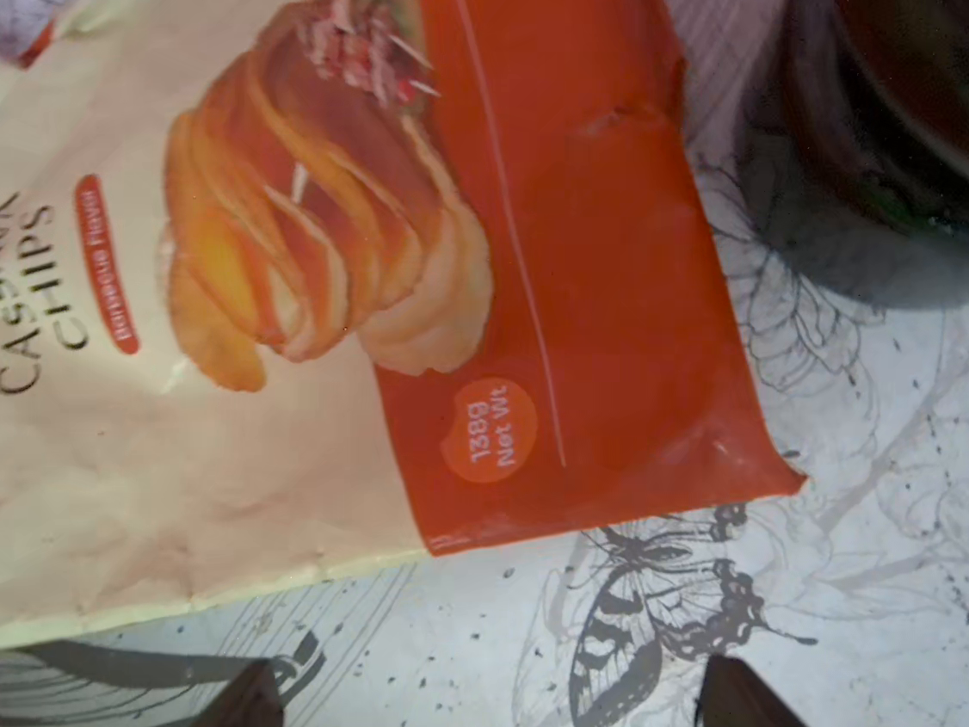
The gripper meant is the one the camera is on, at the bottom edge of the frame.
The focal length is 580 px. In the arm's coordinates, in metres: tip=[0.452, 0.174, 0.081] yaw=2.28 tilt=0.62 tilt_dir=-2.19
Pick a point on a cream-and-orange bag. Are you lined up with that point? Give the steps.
Cream-and-orange bag: pixel (254, 298)
Where the gripper would land, going straight down: (539, 596)
Error right in the image: about -0.080 m
Error up in the image: about 0.078 m
Image right, in the arm's axes = (cos(yaw), sin(yaw)) = (cos(2.28), sin(2.28)) = (-0.651, 0.759)
Image up, in the arm's axes = (-sin(yaw), cos(yaw)) = (-0.759, -0.651)
Move = error right * image right + error up * image up = -0.080 * (-0.651, 0.759) + 0.078 * (-0.759, -0.651) = (-0.007, -0.111) m
Goal = tip + move = (0.452, 0.174) + (-0.007, -0.111) = (0.445, 0.063) m
Length of the move = sqrt((-0.007)^2 + (-0.111)^2) = 0.111 m
Lined up (within 0.02 m)? 0.111 >= 0.02, so no
